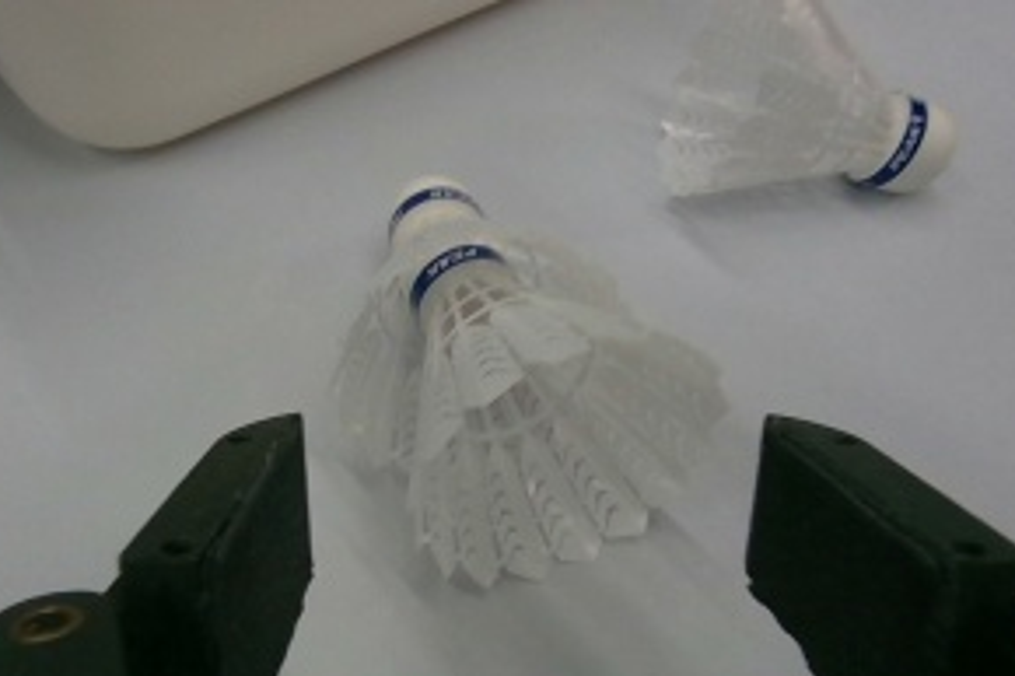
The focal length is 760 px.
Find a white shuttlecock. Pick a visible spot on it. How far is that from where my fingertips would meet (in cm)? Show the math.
Where the fingertips would meet: at (524, 464), depth: about 11.2 cm
White shuttlecock: at (789, 113), depth: about 22.1 cm
Forward = object depth - fingertip depth = 22.1 - 11.2 = 10.9 cm
Right of the fingertips: about 8.6 cm
Down from the fingertips: about -9.6 cm
Total distance = sqrt(forward^2 + right^2 + down^2) = sqrt(10.9^2 + 8.6^2 + (-9.6)^2) = 16.9 cm
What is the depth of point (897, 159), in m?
0.216
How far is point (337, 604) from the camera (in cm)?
15.8
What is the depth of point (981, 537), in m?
0.070
